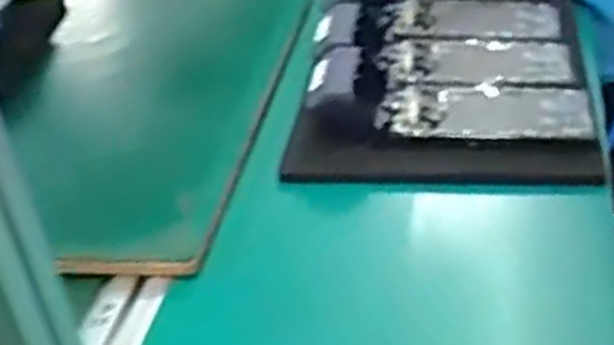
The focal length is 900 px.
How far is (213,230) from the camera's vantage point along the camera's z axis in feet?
2.08

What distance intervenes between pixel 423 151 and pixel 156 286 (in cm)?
22.9

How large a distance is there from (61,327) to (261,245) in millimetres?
196

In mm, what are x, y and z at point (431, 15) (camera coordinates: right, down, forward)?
(118, -150, 847)

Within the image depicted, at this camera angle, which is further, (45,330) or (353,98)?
(353,98)

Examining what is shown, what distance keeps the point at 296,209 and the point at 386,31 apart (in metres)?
0.24

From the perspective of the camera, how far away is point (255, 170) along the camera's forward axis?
0.69m

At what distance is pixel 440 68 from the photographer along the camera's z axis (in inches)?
30.08

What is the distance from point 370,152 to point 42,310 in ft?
1.01

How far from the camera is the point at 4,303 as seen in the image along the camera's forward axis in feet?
1.39

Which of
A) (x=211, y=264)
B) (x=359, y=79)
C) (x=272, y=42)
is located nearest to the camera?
(x=211, y=264)

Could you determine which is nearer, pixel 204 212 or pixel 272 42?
pixel 204 212

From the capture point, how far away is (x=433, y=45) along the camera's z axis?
0.80 m

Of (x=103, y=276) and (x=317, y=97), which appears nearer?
(x=103, y=276)

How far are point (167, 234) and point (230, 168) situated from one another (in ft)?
0.26

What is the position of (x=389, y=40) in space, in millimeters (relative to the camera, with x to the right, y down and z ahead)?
(75, -121, 816)

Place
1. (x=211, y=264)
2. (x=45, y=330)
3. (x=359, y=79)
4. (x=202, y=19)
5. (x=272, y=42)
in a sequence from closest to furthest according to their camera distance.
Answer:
1. (x=45, y=330)
2. (x=211, y=264)
3. (x=359, y=79)
4. (x=272, y=42)
5. (x=202, y=19)

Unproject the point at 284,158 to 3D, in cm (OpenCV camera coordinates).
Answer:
(-1.7, -1.1, 69.4)

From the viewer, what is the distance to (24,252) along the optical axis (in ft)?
1.42

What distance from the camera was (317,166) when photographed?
689 millimetres

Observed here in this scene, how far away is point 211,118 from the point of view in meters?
0.77

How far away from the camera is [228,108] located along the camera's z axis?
2.538 ft

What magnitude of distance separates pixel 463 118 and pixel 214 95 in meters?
0.23
